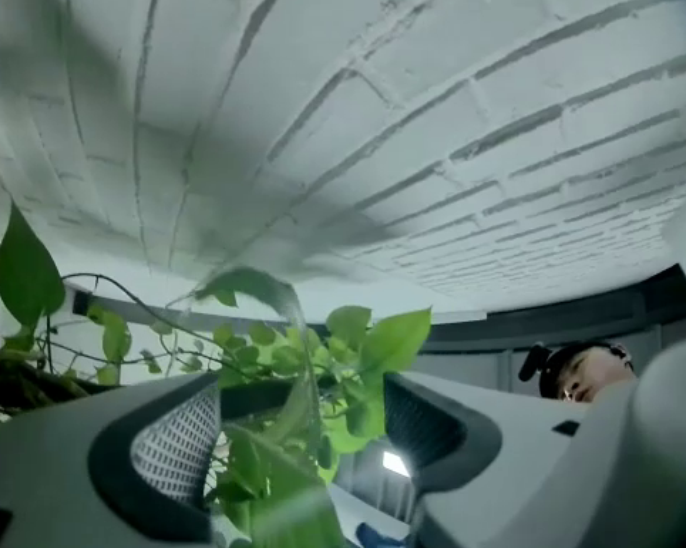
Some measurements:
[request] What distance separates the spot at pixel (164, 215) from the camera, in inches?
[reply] Close to 10 in.
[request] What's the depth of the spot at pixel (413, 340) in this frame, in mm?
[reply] Close to 433 mm.
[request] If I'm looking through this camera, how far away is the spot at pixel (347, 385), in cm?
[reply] Its depth is about 44 cm.
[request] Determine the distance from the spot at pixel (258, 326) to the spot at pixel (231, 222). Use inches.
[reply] About 17 in.
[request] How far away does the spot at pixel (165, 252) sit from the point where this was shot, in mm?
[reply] About 416 mm.
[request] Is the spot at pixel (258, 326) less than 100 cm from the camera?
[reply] Yes
